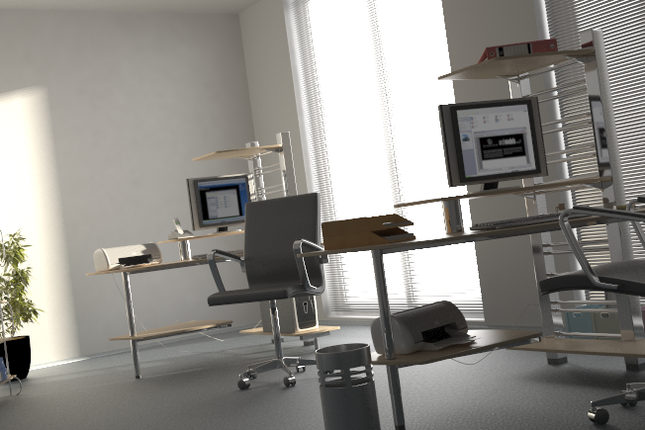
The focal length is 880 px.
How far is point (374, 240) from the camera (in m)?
3.600
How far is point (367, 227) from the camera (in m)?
3.601
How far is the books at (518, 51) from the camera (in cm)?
411.6
